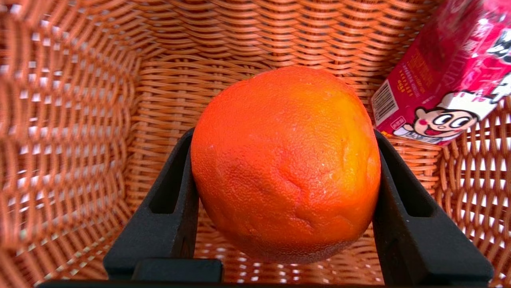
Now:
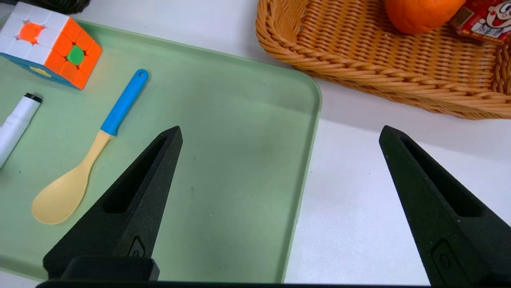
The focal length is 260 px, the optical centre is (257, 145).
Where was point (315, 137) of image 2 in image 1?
out of view
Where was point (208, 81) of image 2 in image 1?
out of view
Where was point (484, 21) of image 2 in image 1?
[412, 128]
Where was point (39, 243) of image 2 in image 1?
out of view
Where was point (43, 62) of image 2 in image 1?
out of view
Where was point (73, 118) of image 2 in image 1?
out of view
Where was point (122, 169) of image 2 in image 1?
out of view
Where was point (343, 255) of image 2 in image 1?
out of view
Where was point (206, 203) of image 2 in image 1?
out of view
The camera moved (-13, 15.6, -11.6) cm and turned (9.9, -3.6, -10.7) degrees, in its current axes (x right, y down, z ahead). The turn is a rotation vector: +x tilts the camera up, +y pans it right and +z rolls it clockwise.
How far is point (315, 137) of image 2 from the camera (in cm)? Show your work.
In image 1: out of view, so can't triangulate
Depth by eye ≈ 28.4 cm
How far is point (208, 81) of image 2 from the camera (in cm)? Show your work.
In image 1: out of view, so can't triangulate
Depth by eye ≈ 29.5 cm
